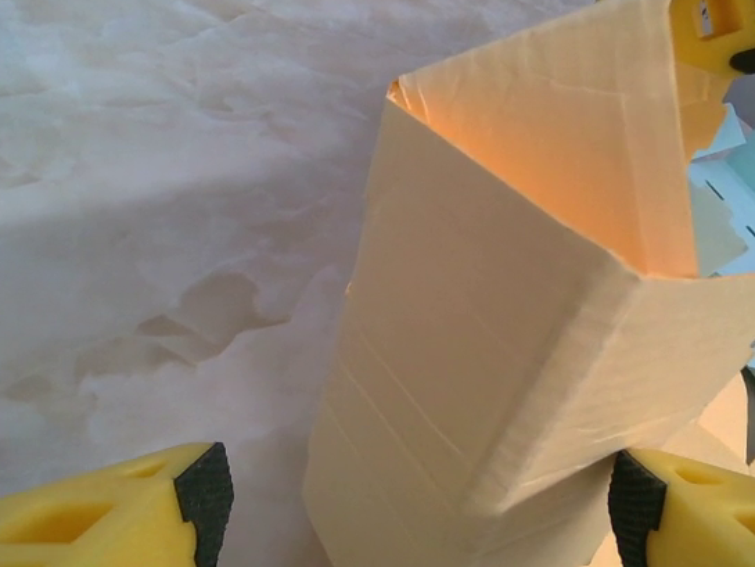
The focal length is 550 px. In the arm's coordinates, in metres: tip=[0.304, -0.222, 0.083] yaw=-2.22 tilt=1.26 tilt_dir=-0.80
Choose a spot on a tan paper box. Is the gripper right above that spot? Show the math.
Tan paper box: at (534, 332)
Spot straight below the gripper: (420, 473)
Offset right in the image ≈ -0.003 m
Offset up in the image ≈ 0.001 m
Image right, in the arm's axes = (cos(yaw), sin(yaw)) = (cos(-2.22), sin(-2.22)) = (-0.605, -0.797)
Image up, in the arm's axes = (-sin(yaw), cos(yaw)) = (0.797, -0.605)
Move = offset right × image right + offset up × image up = -0.003 × (-0.605, -0.797) + 0.001 × (0.797, -0.605) = (0.003, 0.002) m
New position = tip + move = (0.304, -0.222) + (0.003, 0.002) = (0.307, -0.220) m
Distance to move = √(0.003² + 0.002²) = 0.004 m
Lined up (within 0.02 m)? 0.004 < 0.02, so yes
